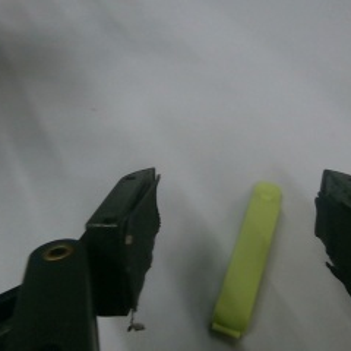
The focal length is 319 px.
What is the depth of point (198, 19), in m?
0.223
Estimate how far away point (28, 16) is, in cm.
22.1
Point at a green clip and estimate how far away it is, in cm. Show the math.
Pixel: (249, 259)
Edge pixels: (233, 254), (265, 265)
Size in the image = sqrt((265 - 233)**2 + (265 - 254)**2) = 34 px
Actual size ~ 1.3 cm
Depth = focal length * actual size / size in the image = 319 * 1.3 / 34 = 12.2 cm
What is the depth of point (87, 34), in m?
0.212
